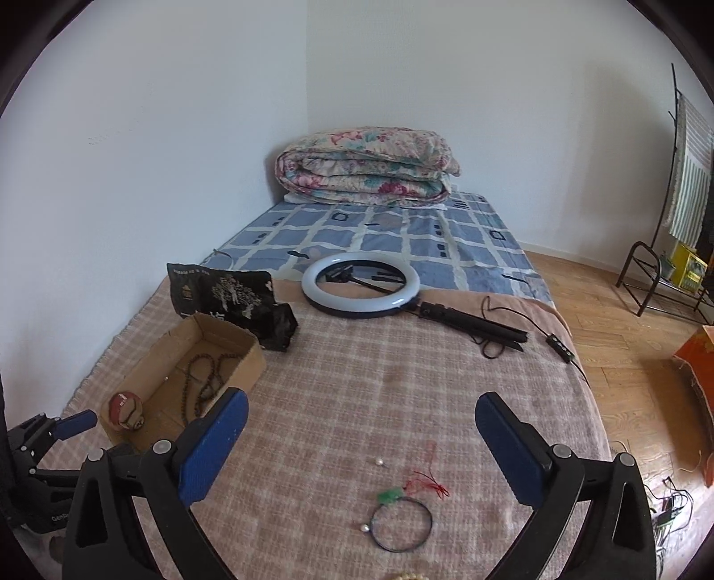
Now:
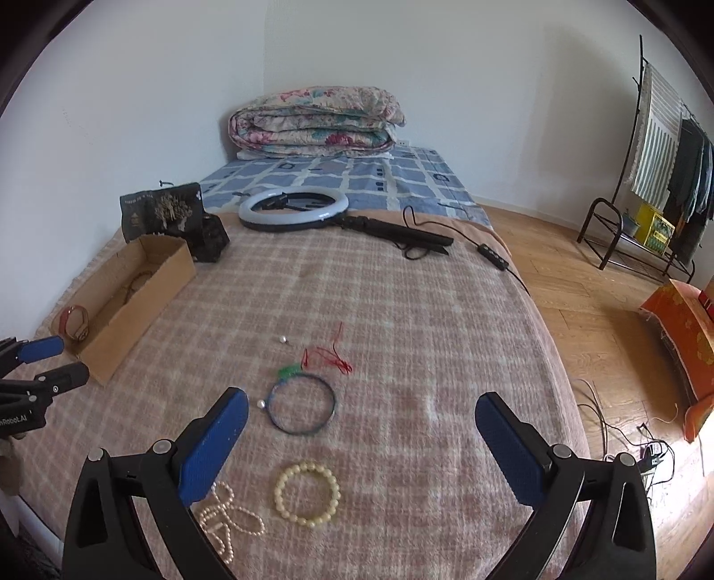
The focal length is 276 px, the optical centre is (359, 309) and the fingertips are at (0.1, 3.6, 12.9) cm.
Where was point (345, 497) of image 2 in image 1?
out of view
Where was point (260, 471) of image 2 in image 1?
out of view
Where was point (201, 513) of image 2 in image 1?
out of view
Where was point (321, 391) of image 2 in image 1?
[420, 513]
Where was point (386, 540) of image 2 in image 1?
out of view
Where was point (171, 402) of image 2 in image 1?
[265, 521]
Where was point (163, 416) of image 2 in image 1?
[257, 533]
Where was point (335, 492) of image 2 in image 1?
out of view
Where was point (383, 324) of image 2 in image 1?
[471, 441]
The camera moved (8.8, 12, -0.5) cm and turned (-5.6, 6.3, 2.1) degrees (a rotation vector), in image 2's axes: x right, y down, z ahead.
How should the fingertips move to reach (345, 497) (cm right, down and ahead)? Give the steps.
Match in image 1: out of view, so can't triangulate
Depth ≈ 20.4 cm
Right of the camera ≈ -1.2 cm
Down from the camera ≈ 16.7 cm
From the fingertips = (right, down, depth) - fingertips = (-1.2, 16.7, 20.4) - (0.1, 3.6, 12.9) = (-1.3, 13.1, 7.5) cm
Between the fingers? no
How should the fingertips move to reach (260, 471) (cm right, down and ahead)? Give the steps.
Match in image 1: out of view, so can't triangulate
Depth ≈ 21.3 cm
Right of the camera ≈ -9.2 cm
Down from the camera ≈ 15.2 cm
From the fingertips = (right, down, depth) - fingertips = (-9.2, 15.2, 21.3) - (0.1, 3.6, 12.9) = (-9.3, 11.6, 8.4) cm
Between the fingers? no
